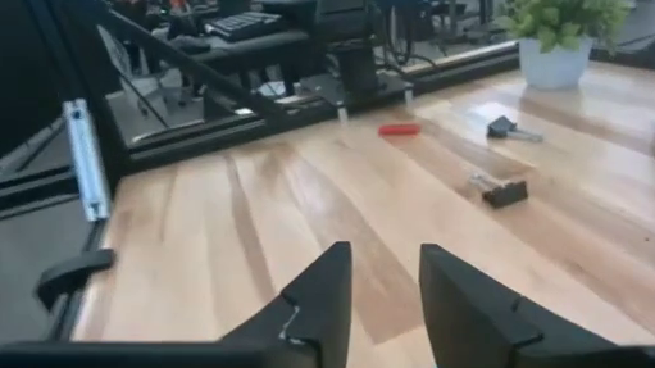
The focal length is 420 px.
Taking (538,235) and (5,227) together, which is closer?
(538,235)

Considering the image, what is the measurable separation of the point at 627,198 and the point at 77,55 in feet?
1.88

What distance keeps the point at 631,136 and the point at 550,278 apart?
9.60 inches

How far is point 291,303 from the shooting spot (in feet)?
0.23

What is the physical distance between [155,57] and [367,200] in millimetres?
320

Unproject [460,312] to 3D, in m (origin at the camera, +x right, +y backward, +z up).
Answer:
(0.025, -0.076, -0.024)

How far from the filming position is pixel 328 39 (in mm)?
574

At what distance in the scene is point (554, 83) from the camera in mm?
556

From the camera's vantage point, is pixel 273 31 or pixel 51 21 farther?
pixel 273 31

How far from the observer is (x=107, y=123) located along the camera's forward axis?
0.53 meters

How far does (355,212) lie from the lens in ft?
1.23

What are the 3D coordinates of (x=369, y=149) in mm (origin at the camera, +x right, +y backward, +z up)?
(50, -491, 41)

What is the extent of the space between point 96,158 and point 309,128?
26.4cm

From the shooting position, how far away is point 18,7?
46.0cm

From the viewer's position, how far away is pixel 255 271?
0.32 meters

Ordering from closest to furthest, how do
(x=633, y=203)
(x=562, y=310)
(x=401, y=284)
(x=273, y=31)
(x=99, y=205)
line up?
(x=562, y=310)
(x=401, y=284)
(x=633, y=203)
(x=99, y=205)
(x=273, y=31)

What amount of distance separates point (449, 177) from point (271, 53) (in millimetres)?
730

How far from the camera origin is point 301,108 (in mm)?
603

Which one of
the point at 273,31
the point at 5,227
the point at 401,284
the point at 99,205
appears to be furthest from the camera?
the point at 273,31

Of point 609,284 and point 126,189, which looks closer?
point 609,284

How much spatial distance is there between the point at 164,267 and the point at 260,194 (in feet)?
0.41

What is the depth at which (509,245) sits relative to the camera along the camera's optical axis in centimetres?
29.6

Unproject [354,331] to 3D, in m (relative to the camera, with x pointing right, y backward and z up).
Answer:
(0.017, -0.253, -0.090)
